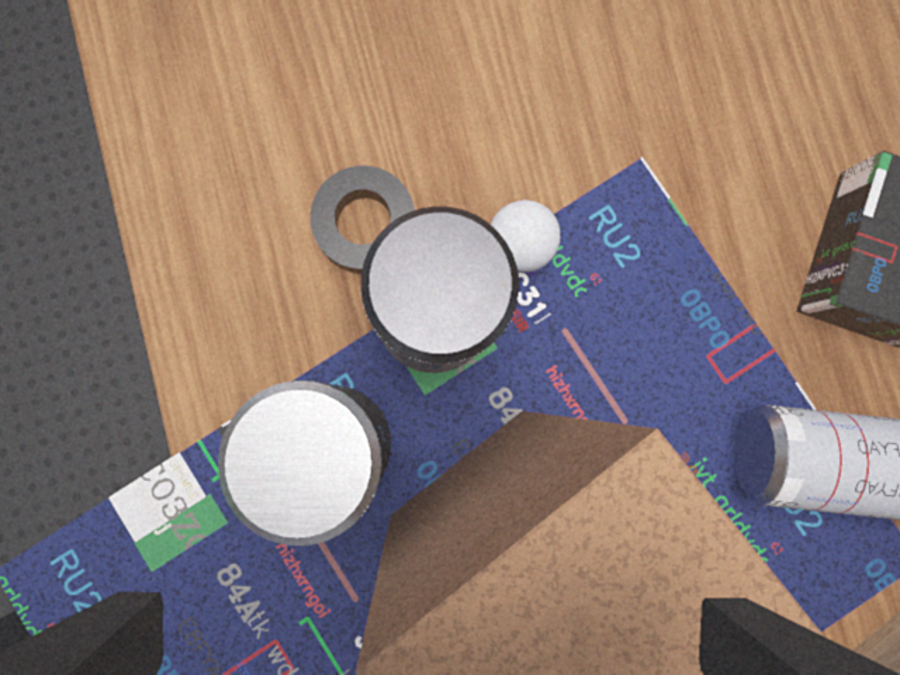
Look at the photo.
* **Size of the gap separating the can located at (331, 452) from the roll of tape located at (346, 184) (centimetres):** 6.6
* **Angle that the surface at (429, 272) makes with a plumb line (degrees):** 90
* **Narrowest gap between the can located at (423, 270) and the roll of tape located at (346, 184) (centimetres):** 0.5
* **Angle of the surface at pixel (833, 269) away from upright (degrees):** 0
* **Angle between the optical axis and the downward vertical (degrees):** 6
